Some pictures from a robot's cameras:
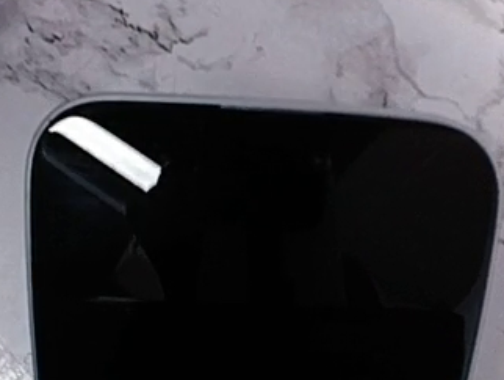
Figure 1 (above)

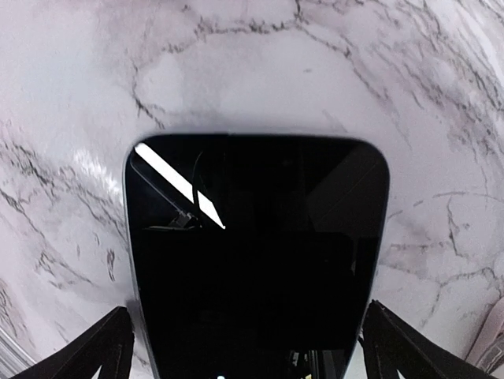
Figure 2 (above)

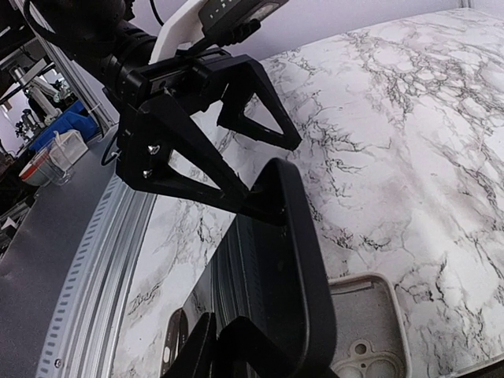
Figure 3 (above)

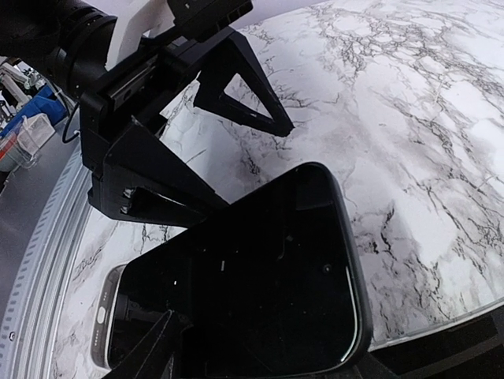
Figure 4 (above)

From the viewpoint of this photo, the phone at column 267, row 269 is 9.4 cm away.
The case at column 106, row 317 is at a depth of 15.2 cm.
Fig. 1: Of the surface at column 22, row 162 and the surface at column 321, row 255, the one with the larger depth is the surface at column 22, row 162.
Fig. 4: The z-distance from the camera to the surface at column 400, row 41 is 25.6 cm.
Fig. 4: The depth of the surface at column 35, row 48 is 11.5 cm.
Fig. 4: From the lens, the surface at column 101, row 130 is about 11.2 cm away.
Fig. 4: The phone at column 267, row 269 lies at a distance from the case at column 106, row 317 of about 13.0 cm.
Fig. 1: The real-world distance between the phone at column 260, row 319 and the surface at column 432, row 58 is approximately 9.4 cm.
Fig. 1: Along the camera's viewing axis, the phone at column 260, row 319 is 8.9 cm out.
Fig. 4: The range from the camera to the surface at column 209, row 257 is 11.5 cm.
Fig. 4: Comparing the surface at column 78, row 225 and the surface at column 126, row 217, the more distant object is the surface at column 78, row 225.
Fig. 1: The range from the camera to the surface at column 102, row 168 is 8.7 cm.
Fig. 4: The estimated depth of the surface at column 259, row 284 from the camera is 9.2 cm.
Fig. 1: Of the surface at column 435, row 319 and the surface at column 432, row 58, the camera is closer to the surface at column 435, row 319.
